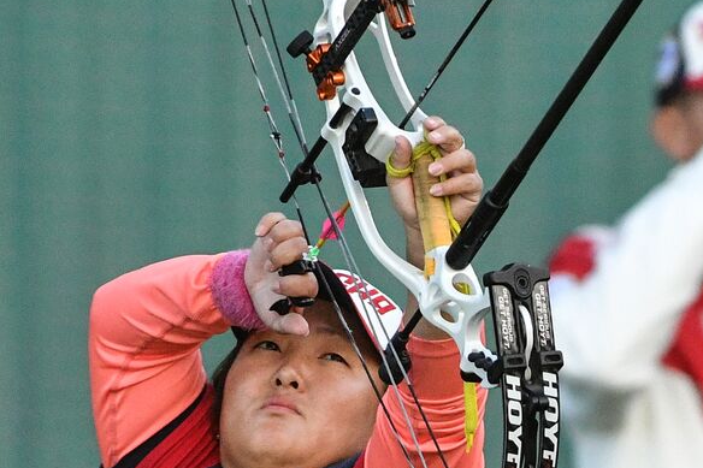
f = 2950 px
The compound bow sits three hundred five centimetres from the camera.
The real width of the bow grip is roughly three centimetres.
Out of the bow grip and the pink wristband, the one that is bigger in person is the bow grip.
